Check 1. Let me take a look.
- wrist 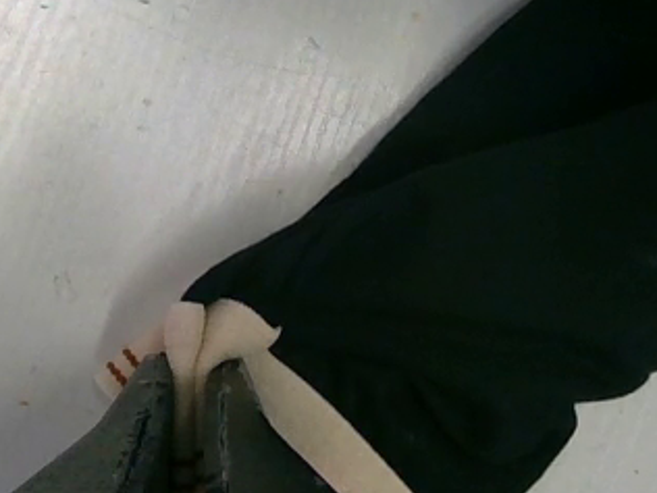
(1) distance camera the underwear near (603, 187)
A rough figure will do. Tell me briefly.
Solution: I'd say 17 cm.
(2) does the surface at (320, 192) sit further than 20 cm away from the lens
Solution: nope
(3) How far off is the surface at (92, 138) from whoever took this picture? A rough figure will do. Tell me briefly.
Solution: It's roughly 15 cm from the lens.
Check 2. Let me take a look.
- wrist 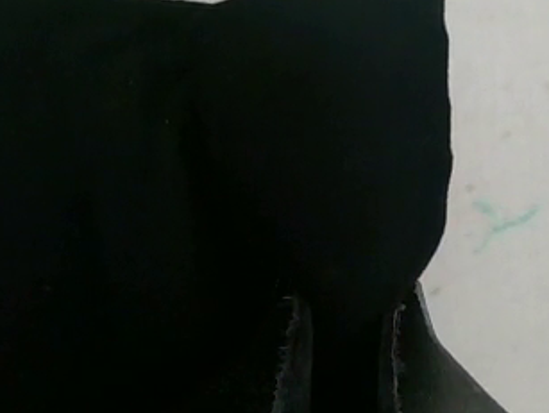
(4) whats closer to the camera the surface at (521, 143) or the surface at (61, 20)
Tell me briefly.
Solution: That would be the surface at (61, 20).
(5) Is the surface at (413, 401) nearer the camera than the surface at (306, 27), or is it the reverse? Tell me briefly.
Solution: The surface at (413, 401) sits closer.
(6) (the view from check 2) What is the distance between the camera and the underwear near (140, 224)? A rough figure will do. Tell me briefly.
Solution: Close to 14 cm.
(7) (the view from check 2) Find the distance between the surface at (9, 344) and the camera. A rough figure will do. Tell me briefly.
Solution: It's 13 cm away.
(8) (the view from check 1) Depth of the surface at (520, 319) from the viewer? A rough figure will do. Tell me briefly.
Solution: Roughly 17 cm.
